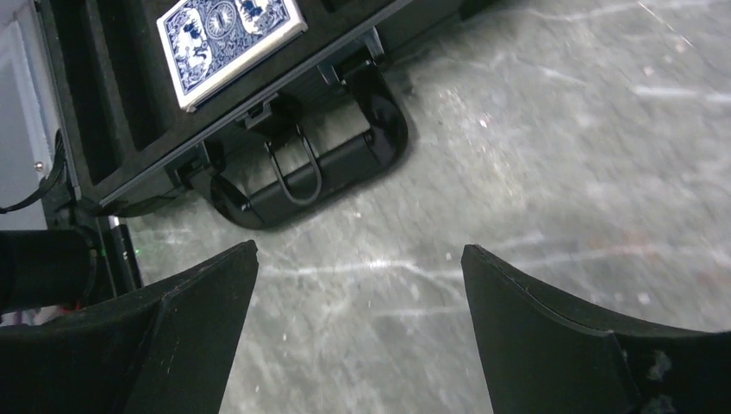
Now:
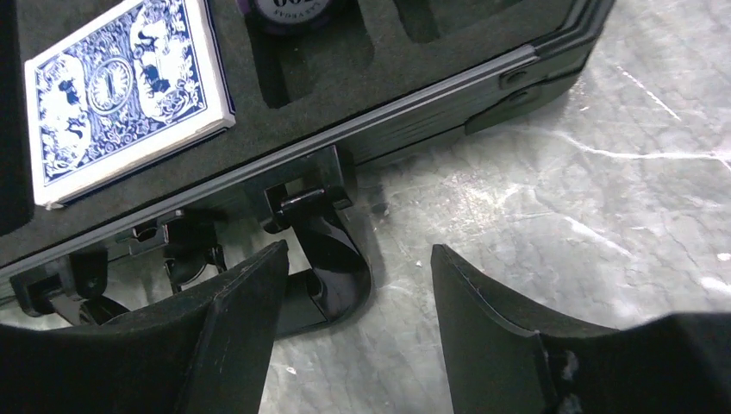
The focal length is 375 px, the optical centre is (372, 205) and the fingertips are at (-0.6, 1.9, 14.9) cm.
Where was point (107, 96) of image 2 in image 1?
[219, 27]
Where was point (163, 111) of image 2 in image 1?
[260, 27]
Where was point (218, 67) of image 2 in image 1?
out of view
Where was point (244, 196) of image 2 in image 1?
[318, 76]
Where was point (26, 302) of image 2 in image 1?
[177, 181]
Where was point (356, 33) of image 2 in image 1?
out of view
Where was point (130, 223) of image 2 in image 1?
[244, 109]
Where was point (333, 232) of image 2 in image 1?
[381, 93]
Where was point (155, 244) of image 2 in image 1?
[263, 117]
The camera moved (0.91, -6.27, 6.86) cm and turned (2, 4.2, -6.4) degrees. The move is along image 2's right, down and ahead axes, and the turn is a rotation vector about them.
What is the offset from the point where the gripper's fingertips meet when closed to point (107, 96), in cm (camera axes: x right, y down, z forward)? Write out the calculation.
Match in image 1: (219, 27)
Lens distortion: small
Corrected for the turn = (219, 27) rotated by (-2, -4.2, 6.4) degrees = (210, 20)
Disparity in x = 210 − 107 = 103 px
Pixels from centre = 210 − 372 = -162 px
Depth = (focal length × move right − pixels from centre × move ahead) / disparity = (375 × 0.91 − (-162) × 6.86) / 103 = (341.25 − (-1111.32)) / 103 = 1452.57 / 103 = 14.1 cm
Right of the camera ≈ -10.1 cm
Down from the camera ≈ -4.2 cm
Offset = (right, down, depth) − fingertips = (-10.1, -4.2, 14.1) − (-0.6, 1.9, 14.9) = (-9.5, -6.1, -0.8) cm
Would the fingertips close on that exact spot? no
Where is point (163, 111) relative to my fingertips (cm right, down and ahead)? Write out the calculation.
Match in image 1: (260, 27)
Lens distortion: small
Corrected for the turn = (260, 27) rotated by (-2, -4.2, 6.4) degrees = (252, 26)
Disparity in x = 252 − 163 = 89 px
Pixels from centre = 252 − 372 = -120 px
Depth = (focal length × move right − pixels from centre × move ahead) / disparity = (375 × 0.91 − (-120) × 6.86) / 89 = (341.25 − (-823.2)) / 89 = 1164.45 / 89 = 13.1 cm
Right of the camera = (x − centre x) × depth / focal length = (163 − 372) × 13.1 / 375 = -7.3 cm
Down from the camera = (y − centre y) × depth / focal length = (111 − 205) × 13.1 / 375 = -3.3 cm
Offset = (right, down, depth) − fingertips = (-7.3, -3.3, 13.1) − (-0.6, 1.9, 14.9) = (-6.7, -5.2, -1.8) cm
Would the fingertips close on that exact spot? no
